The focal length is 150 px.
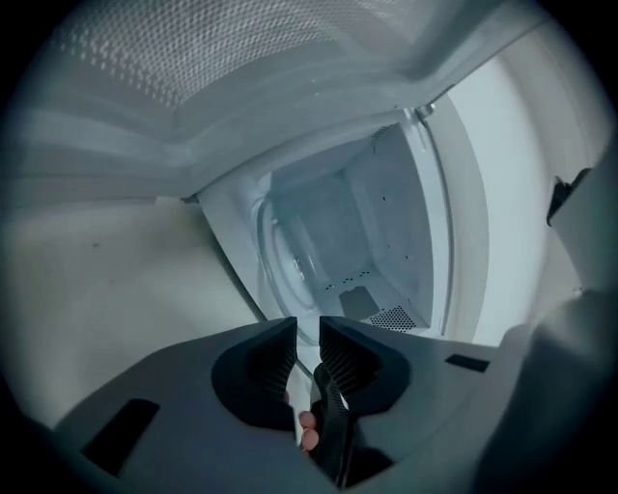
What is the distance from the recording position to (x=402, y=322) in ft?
0.669

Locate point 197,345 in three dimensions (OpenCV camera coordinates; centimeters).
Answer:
(-5.7, 5.0, 5.4)

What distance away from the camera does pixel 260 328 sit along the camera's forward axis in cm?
8.1

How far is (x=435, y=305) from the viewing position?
0.160 meters

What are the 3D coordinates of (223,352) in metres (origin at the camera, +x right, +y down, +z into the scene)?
(-0.039, 0.048, 0.052)

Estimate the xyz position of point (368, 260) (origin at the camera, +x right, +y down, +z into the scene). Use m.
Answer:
(0.137, 0.034, 0.325)

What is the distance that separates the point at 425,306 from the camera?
0.176m

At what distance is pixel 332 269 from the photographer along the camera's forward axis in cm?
33.3

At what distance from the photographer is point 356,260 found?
0.327 m

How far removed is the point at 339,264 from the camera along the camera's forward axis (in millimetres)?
330

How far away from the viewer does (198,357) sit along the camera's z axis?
47 mm

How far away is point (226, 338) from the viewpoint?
0.065 metres
